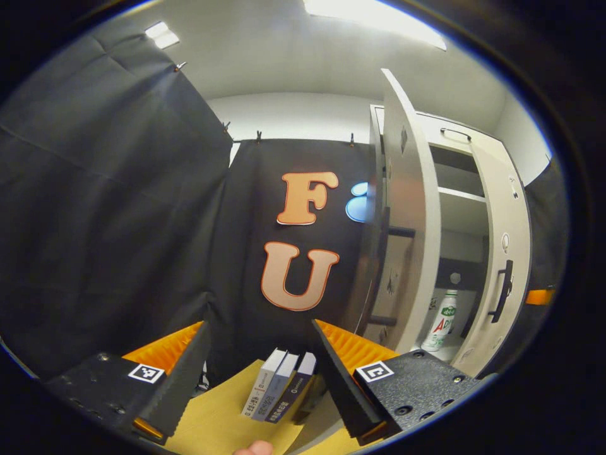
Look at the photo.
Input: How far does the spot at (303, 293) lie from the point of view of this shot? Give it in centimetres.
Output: Roughly 80.9 cm from the viewpoint.
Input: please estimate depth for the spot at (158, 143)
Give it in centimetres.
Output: Estimated at 47.5 cm.
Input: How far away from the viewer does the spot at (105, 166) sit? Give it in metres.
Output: 0.302 m.
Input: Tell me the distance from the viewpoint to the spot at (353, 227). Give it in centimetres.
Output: The spot at (353, 227) sits about 85.7 cm away.
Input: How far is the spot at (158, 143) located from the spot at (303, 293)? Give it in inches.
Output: Straight line: 33.5 in.
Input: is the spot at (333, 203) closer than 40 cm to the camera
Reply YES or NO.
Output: NO.
